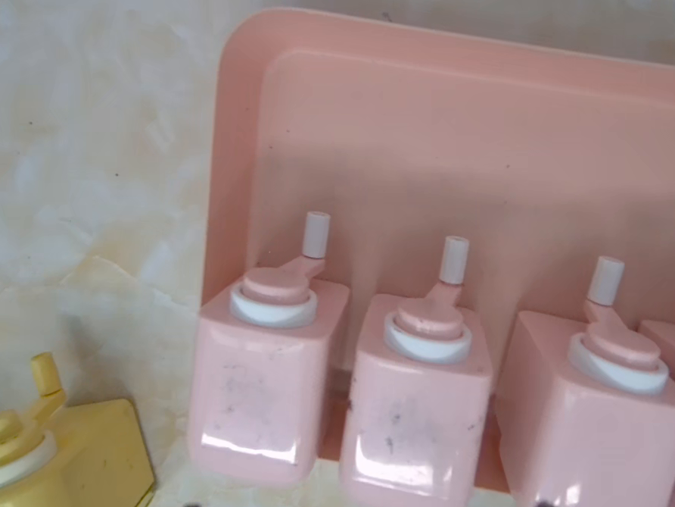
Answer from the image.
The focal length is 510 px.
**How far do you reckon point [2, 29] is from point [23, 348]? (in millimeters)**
Around 161 mm

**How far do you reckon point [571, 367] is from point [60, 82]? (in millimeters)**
Around 274 mm

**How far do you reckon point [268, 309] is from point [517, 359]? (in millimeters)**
Around 122 mm

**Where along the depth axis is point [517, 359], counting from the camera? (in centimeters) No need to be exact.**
Around 24 cm

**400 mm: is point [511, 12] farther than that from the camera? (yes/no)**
No

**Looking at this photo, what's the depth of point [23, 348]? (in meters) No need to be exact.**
Around 0.30 m

